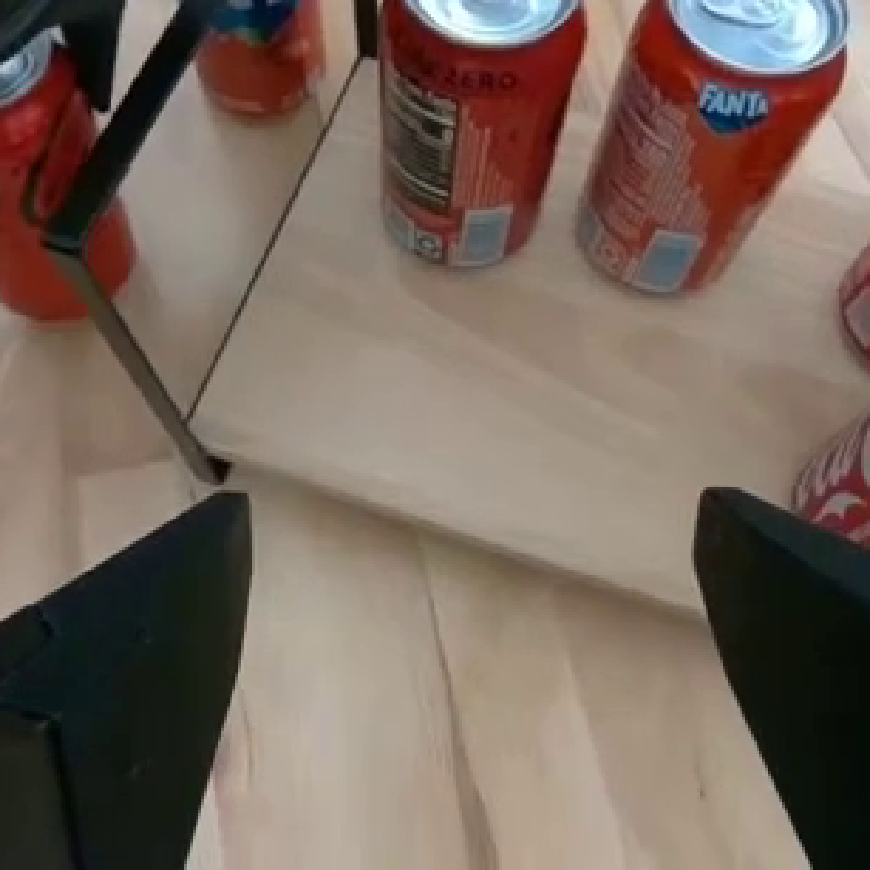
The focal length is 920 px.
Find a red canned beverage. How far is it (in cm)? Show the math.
Position in the image: (483, 21)
Opposite edges: (381, 90), (571, 90)
Size in pixels = 571 - 381 = 190 px
True size ≈ 6.1 cm
Distance = focal length × true size / size in pixels = 920 × 6.1 / 190 = 29.5 cm
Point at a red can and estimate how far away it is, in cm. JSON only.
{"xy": [12, 128], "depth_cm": 30.4}
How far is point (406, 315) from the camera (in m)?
0.36
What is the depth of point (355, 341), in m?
0.36
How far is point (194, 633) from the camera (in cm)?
8.4
